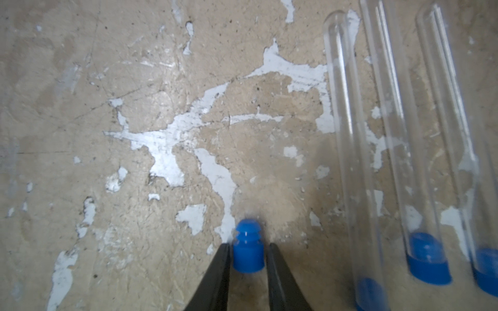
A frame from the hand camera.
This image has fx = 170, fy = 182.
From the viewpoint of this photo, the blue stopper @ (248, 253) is 8.8 cm away.
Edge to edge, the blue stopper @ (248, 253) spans 1.6 cm.
